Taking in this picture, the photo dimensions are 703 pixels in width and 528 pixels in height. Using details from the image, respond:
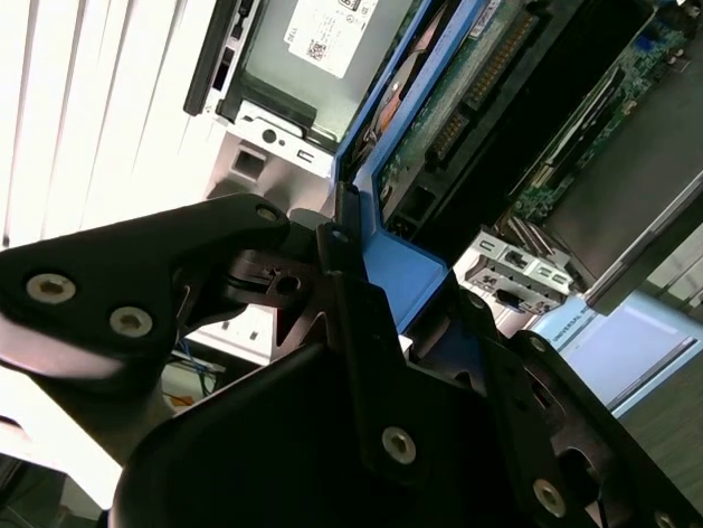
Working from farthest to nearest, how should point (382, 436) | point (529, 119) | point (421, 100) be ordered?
point (421, 100) > point (529, 119) > point (382, 436)

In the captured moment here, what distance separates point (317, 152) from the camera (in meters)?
0.29

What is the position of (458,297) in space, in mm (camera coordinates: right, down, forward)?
(31, 9, 127)

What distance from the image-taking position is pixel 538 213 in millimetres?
483

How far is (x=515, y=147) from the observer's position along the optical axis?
0.397ft

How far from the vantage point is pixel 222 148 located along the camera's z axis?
459mm

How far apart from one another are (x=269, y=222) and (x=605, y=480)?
0.09m

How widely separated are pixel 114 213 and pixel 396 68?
0.41 meters

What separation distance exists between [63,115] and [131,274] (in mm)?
484

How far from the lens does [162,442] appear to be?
5.9 centimetres

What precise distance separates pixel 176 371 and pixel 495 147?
163.2cm

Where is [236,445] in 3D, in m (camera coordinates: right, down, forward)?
(-0.016, 0.026, 0.062)

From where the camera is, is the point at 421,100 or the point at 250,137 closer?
the point at 421,100

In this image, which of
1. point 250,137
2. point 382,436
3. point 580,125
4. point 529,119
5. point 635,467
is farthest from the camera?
point 580,125

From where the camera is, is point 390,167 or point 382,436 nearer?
point 382,436

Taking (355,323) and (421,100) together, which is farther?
(421,100)

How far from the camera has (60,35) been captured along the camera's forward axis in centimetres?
41.3

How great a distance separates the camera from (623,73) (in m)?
0.35

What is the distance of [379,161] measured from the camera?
16.2cm

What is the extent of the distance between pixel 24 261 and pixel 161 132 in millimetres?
440

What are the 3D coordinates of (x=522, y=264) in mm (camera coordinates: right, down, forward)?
(131, 0, 338)

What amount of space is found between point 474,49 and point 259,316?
1.639 ft

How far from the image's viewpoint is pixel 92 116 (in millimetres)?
452
